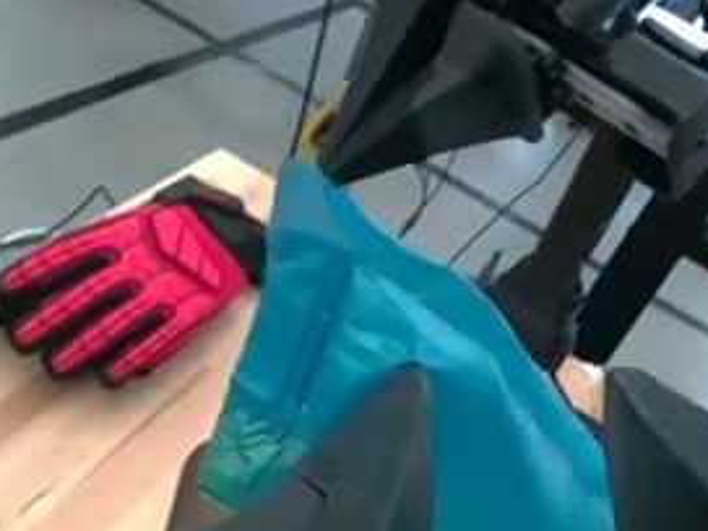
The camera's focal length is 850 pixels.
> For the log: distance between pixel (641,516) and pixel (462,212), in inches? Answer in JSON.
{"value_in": 107.7}
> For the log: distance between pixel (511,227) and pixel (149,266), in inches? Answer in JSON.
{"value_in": 88.2}
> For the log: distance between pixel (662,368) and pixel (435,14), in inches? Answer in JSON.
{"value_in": 93.3}
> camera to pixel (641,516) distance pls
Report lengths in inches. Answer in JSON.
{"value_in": 3.4}
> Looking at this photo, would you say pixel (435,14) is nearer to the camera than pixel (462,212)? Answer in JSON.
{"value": true}
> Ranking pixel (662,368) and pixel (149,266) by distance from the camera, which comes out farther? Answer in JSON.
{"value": "pixel (662,368)"}
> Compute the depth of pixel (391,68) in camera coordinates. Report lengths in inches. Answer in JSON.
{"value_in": 11.3}
